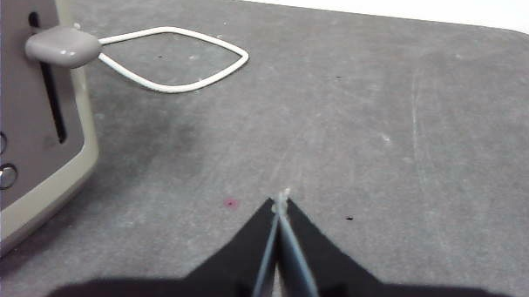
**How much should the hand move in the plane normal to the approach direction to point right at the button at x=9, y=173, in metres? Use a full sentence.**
The sideways and vertical offset from the gripper's axis to the button at x=9, y=173 is 0.145 metres left and 0.024 metres down.

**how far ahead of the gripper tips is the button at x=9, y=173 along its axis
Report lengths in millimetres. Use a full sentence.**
The forward distance from the fingertips along the approach axis to the button at x=9, y=173 is 69 millimetres.

